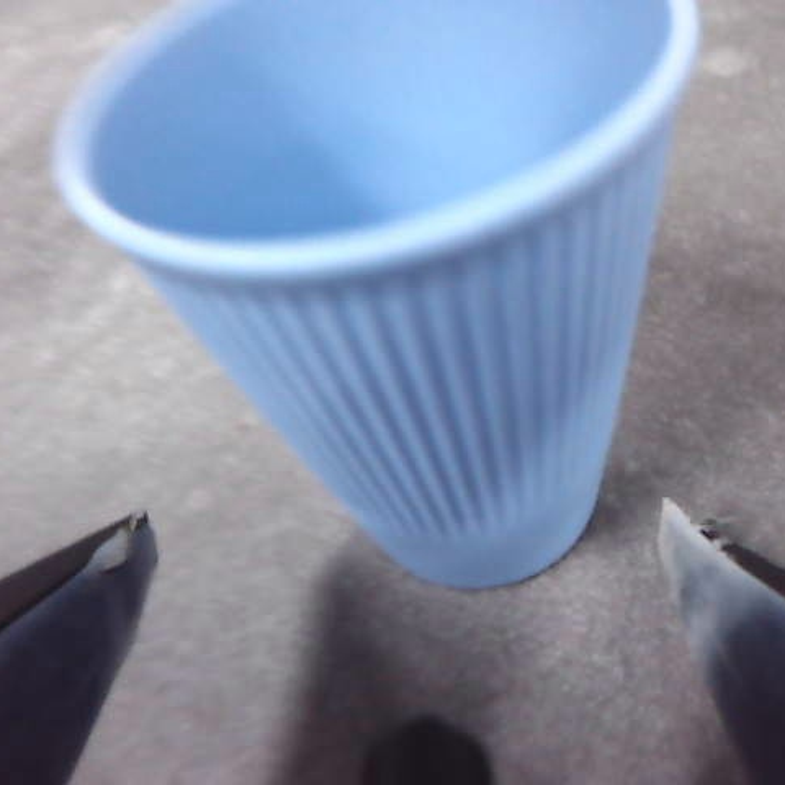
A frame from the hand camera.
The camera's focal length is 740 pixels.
1. Camera distance of the cup at column 421, row 326 (mm)? Reply in plain English.
The depth of the cup at column 421, row 326 is 81 millimetres.
2. Operator here: in the gripper camera, should I jog up or down to aim at the cup at column 421, row 326? Reply in plain English.
For the jaws to point directly at the cup at column 421, row 326, the camera frame direction is up.
